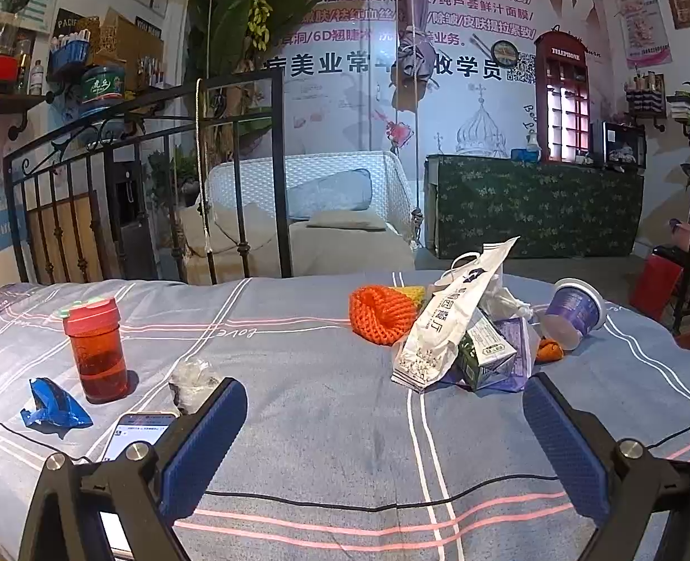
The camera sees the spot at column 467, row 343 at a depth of 0.3 m.
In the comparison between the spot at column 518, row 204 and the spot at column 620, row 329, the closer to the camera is the spot at column 620, row 329.
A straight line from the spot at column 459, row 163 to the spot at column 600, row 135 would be 1.4 m long.
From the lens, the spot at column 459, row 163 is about 2.2 m away.
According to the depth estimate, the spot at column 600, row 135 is 2.1 m from the camera.
